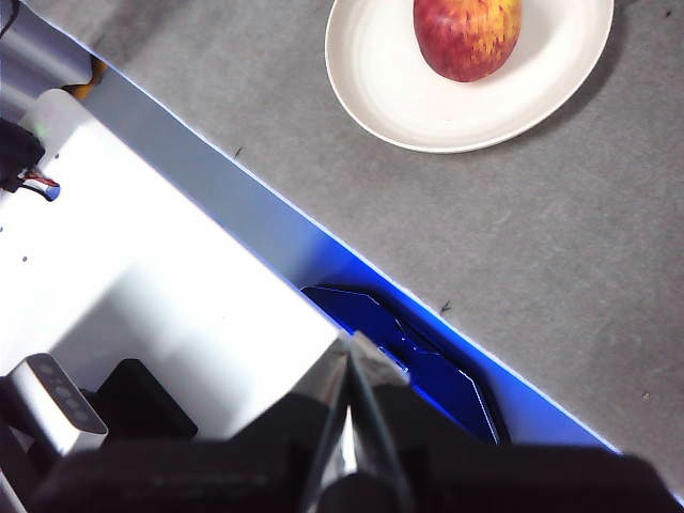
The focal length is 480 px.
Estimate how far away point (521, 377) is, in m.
0.305
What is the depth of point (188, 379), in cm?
37.6
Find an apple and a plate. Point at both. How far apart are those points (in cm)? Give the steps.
Apple: pixel (467, 35), depth ≈ 30.1 cm
Plate: pixel (395, 87), depth ≈ 37.4 cm
Difference in the image plane ≈ 3.8 cm
Depth difference = 37.4 - 30.1 = 7.3 cm
Total distance = √(difference in the image plane² + depth difference²) = √(3.8² + 7.3²) = 8.2 cm
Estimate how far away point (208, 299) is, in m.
0.386
